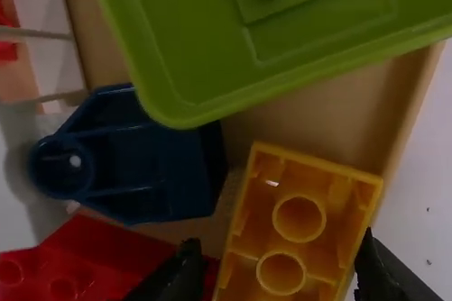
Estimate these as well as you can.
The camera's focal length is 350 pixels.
Is moving left what the dark blue block at (151, 159) must do to come in line with the stationary gripper? Write 1 for yes and 0 for no.
0

in the frame, does the yellow-orange block at (281, 273) sit left or right of the red block at (79, 282)?
right

Vertically in the frame, which direction is the dark blue block at (151, 159) from the red block at (79, 282): down or up?
up

To get to the dark blue block at (151, 159), what vertical direction in the photo does the yellow-orange block at (281, 273) need to move in?
up

